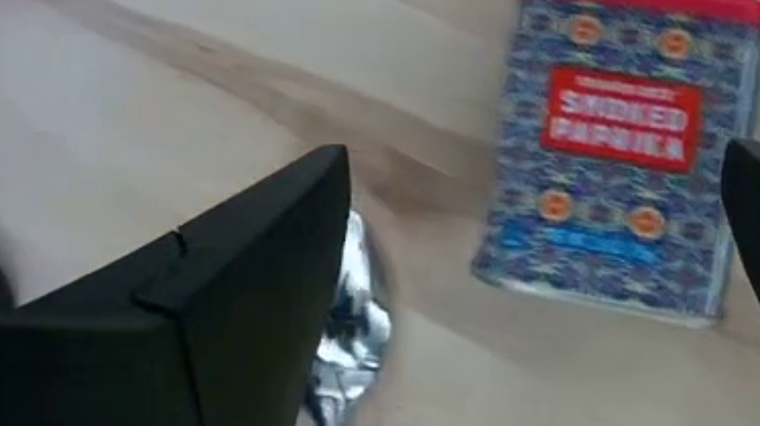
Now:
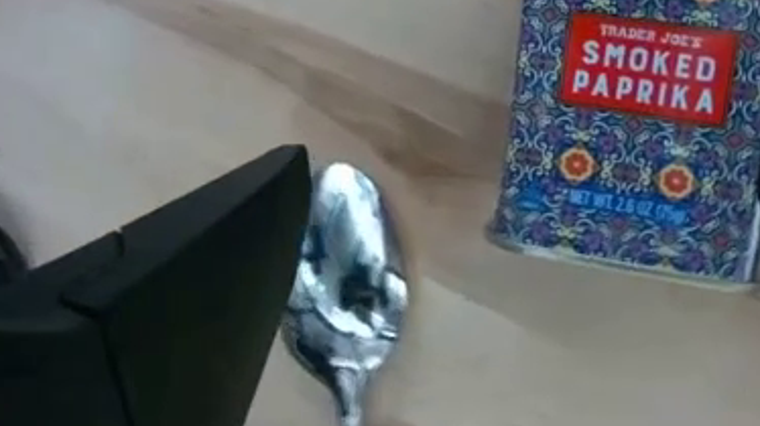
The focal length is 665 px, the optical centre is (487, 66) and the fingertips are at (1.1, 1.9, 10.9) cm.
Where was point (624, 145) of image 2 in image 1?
[600, 188]
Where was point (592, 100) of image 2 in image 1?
[571, 146]
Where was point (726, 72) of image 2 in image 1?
[693, 123]
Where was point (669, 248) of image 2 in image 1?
[640, 285]
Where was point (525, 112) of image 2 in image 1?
[509, 156]
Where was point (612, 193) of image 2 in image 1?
[588, 233]
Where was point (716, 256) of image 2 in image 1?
[682, 293]
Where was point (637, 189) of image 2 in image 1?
[610, 229]
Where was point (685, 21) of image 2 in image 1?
[656, 75]
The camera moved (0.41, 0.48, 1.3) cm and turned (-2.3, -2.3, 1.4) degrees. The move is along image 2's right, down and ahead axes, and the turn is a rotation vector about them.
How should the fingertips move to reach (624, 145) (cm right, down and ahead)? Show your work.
In image 1: (600, 188)
Lens distortion: small
With the camera's turn undone = (600, 188) rotated by (2.3, 2.3, -1.4) degrees = (629, 158)
Parallax in y = 158 − 145 = 13 px
Pixels from centre = 158 − 66 = 92 px
Depth = (focal length × move down − pixels from centre × move ahead) ÷ parallax = (665 × 0.48 − 92 × 1.3) ÷ 13 = (319.2 − 119.6) ÷ 13 = 199.6 ÷ 13 = 15.4 cm
Right of the camera = (x − centre x) × depth ÷ focal length = (624 − 487) × 15.4 ÷ 665 = 3.2 cm
Down from the camera = (y − centre y) × depth ÷ focal length = (145 − 66) × 15.4 ÷ 665 = 1.8 cm
Offset = (right, down, depth) − fingertips = (3.2, 1.8, 15.4) − (1.1, 1.9, 10.9) = (2.1, -0.1, 4.5) cm
Between the fingers? no
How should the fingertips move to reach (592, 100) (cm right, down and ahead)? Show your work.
In image 1: (571, 146)
Lens distortion: small
With the camera's turn undone = (571, 146) rotated by (2.3, 2.3, -1.4) degrees = (599, 117)
Parallax in y = 117 − 100 = 17 px
Pixels from centre = 117 − 66 = 51 px
Depth = (focal length × move down − pixels from centre × move ahead) ÷ parallax = (665 × 0.48 − 51 × 1.3) ÷ 17 = (319.2 − 66.3) ÷ 17 = 252.9 ÷ 17 = 14.9 cm
Right of the camera = (x − centre x) × depth ÷ focal length = (592 − 487) × 14.9 ÷ 665 = 2.4 cm
Down from the camera = (y − centre y) × depth ÷ focal length = (100 − 66) × 14.9 ÷ 665 = 0.8 cm
Offset = (right, down, depth) − fingertips = (2.4, 0.8, 14.9) − (1.1, 1.9, 10.9) = (1.3, -1.1, 4.0) cm
Between the fingers? no
